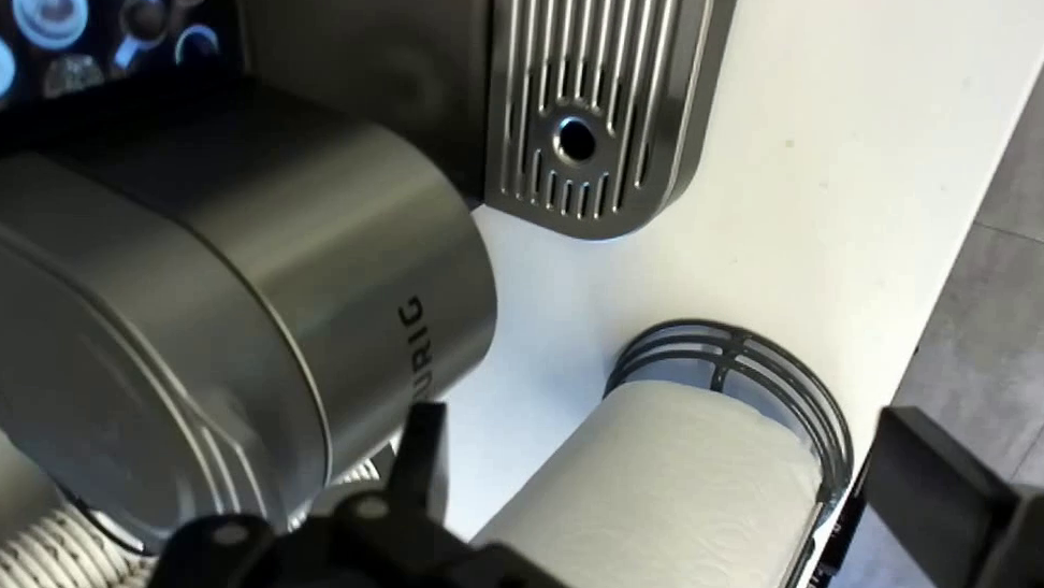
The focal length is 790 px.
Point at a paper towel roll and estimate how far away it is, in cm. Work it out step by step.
Location: (662, 510)
Edges: (561, 448), (789, 567)
Apparent size = sqrt((789 - 561)^2 + (567 - 448)^2) = 257 px
Real size ≈ 12.8 cm
Depth = focal length * real size / apparent size = 790 * 12.8 / 257 = 39.3 cm
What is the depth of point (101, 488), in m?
0.264
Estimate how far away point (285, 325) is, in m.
0.220
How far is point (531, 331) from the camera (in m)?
0.566
